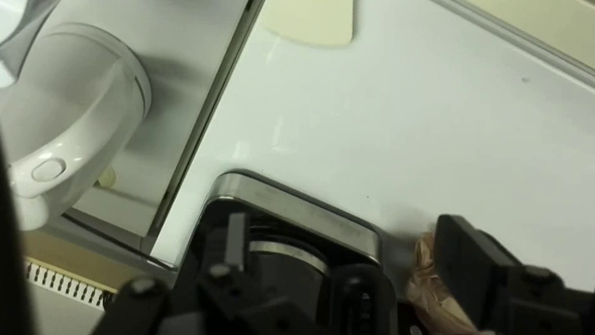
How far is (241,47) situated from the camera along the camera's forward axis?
41.7 cm

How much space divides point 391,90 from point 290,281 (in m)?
0.20

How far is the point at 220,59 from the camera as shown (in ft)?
1.93

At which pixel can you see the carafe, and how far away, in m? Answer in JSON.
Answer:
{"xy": [290, 280], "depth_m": 0.433}

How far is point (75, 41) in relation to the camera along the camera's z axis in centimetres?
56.1

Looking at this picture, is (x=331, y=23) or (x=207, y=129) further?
(x=207, y=129)

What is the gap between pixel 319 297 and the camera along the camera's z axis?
0.43m

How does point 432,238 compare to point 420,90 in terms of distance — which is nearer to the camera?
point 420,90

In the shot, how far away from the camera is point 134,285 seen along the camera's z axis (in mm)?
110

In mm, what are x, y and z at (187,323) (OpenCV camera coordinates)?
(-26, 38, 108)

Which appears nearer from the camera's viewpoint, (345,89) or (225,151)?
(345,89)

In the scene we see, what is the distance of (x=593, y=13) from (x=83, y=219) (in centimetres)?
77.3

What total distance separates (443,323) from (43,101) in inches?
19.31

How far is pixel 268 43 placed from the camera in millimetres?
408

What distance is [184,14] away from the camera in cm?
55.2

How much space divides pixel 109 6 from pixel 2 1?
296mm

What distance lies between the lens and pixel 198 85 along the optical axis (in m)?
0.62

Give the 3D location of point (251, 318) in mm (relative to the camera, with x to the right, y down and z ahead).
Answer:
(-10, 32, 95)
